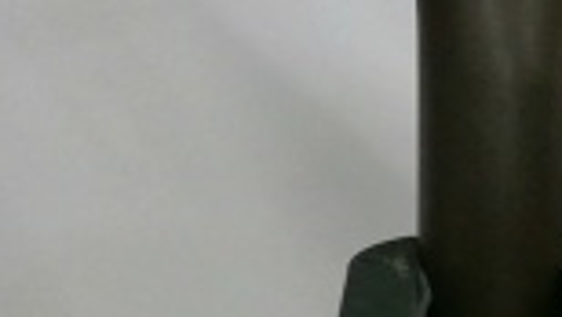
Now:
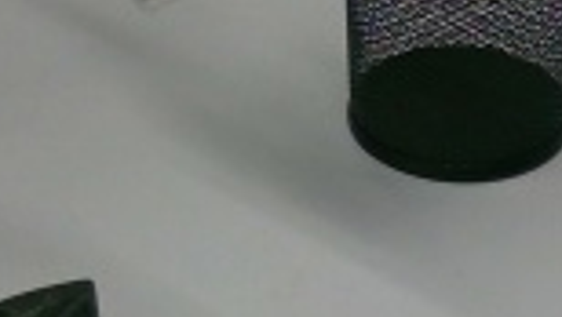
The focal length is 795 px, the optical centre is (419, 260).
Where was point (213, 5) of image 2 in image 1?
hidden
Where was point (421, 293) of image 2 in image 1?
out of view
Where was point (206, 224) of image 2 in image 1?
out of view
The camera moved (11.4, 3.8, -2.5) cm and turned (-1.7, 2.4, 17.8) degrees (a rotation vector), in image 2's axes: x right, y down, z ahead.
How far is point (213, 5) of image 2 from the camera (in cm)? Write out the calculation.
Same point in image 1: hidden, so can't triangulate
Depth by eye: about 36.2 cm
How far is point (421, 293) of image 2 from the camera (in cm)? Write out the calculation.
Same point in image 1: out of view, so can't triangulate
Depth by eye: about 23.4 cm
